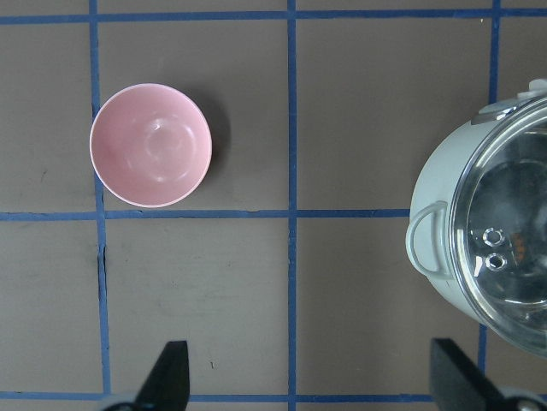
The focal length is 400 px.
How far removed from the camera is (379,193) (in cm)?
48.6

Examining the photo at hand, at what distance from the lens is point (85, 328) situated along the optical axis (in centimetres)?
50.7

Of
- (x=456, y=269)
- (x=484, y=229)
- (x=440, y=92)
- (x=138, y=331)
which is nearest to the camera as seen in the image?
(x=456, y=269)

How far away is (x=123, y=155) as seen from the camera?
0.474m

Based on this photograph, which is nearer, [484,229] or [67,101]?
[484,229]

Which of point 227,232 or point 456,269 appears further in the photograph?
point 227,232

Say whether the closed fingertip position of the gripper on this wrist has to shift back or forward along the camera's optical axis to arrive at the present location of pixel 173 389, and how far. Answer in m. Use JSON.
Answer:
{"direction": "back", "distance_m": 0.036}

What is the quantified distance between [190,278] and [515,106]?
0.401m

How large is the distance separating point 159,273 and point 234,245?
0.102m

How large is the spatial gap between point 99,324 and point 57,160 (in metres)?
0.214

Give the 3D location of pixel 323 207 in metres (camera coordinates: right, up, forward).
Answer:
(0.057, -0.004, 0.489)

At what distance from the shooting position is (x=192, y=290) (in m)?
0.500

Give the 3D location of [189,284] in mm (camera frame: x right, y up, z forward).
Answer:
(-111, -101, 500)

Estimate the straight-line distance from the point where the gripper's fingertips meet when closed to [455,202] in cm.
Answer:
25.0

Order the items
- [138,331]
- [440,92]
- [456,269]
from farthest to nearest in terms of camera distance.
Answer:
[138,331] → [440,92] → [456,269]

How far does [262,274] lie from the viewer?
1.629ft

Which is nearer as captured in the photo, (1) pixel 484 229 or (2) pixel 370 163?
(1) pixel 484 229

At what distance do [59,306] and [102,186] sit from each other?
166 millimetres

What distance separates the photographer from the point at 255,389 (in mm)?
508

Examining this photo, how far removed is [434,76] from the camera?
473 mm

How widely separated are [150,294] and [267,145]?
9.38 inches

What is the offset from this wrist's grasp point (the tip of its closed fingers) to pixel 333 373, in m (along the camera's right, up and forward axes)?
(0.060, -0.157, 0.343)

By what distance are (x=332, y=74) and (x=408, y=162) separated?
0.141 meters

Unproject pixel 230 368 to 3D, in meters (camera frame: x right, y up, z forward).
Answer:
(-0.060, -0.210, 0.506)

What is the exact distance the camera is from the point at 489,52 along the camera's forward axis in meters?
0.470

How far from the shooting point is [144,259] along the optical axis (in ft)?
1.636

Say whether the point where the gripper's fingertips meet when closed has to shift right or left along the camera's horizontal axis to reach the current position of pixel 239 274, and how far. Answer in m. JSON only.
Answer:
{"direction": "left", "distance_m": 0.059}
